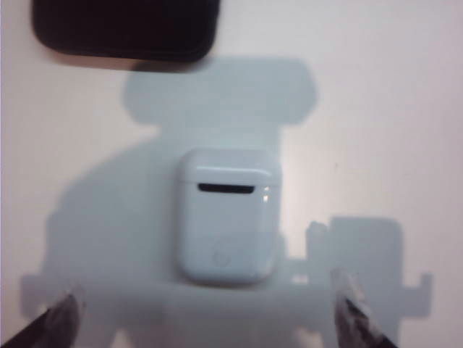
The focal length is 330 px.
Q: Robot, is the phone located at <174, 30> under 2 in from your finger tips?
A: No.
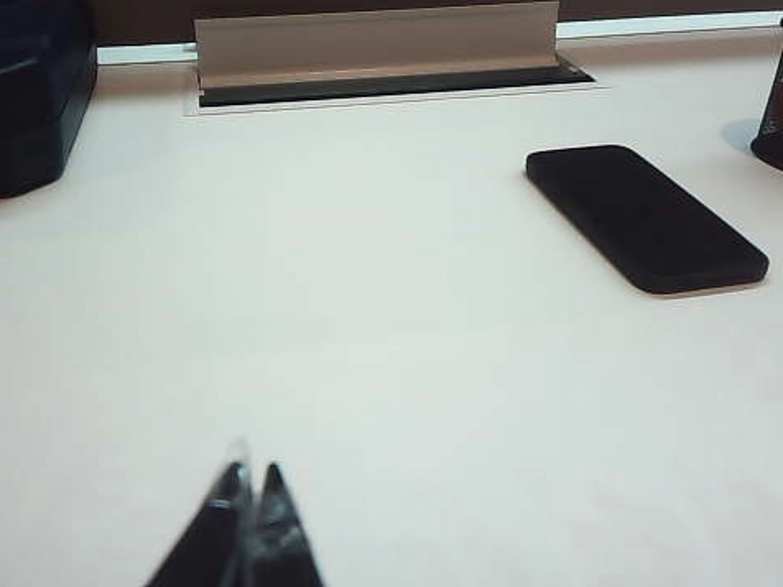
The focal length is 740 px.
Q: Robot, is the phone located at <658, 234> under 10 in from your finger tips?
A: No.
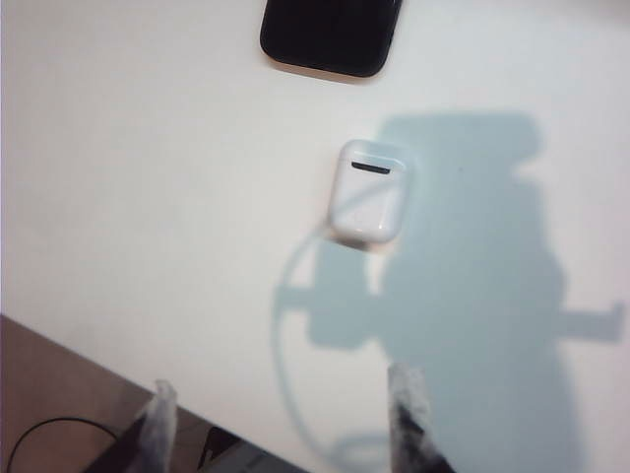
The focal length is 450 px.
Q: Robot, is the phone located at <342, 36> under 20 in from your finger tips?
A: Yes.
